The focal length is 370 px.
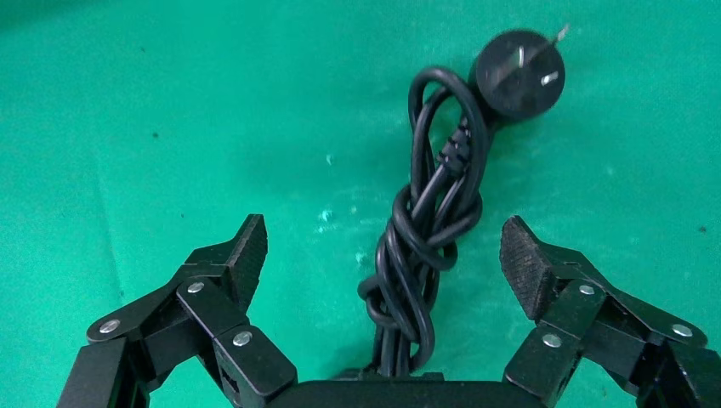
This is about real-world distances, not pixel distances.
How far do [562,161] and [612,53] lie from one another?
5.3cm

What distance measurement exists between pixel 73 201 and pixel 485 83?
25.9 centimetres

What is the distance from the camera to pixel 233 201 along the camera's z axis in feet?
0.713

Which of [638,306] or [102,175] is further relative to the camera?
[102,175]

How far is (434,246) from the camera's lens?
164 mm

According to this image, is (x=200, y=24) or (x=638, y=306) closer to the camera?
(x=638, y=306)

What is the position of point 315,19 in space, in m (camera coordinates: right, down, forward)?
(-0.024, -0.098, 0.192)

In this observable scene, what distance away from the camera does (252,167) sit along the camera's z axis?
0.694ft

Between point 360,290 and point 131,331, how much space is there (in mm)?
110

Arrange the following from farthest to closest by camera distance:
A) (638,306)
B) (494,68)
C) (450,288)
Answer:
(450,288) > (494,68) > (638,306)

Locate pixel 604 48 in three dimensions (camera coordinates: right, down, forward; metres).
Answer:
(0.112, -0.074, 0.169)

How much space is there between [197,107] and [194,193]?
50mm

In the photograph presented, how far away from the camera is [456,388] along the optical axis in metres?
0.073

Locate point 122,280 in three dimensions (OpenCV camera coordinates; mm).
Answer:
(-158, 48, 242)

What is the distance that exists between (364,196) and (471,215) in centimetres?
6.1

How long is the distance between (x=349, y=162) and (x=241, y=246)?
8.5 cm

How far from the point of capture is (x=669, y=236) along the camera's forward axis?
176mm

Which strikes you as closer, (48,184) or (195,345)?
(195,345)

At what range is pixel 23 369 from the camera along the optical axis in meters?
0.272

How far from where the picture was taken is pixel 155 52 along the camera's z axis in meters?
0.212

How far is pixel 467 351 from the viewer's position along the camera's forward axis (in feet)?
0.670

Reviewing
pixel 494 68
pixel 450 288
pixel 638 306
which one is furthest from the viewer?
pixel 450 288

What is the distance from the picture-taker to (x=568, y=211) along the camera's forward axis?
0.183 meters
